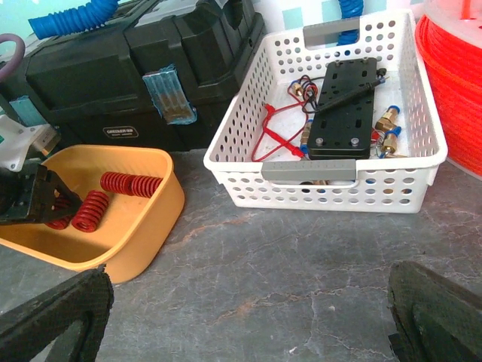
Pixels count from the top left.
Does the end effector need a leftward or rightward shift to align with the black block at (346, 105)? Right.
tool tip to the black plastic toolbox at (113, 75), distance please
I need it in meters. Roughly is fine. 0.34 meters.
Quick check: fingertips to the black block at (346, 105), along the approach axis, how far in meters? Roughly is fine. 0.30 meters.
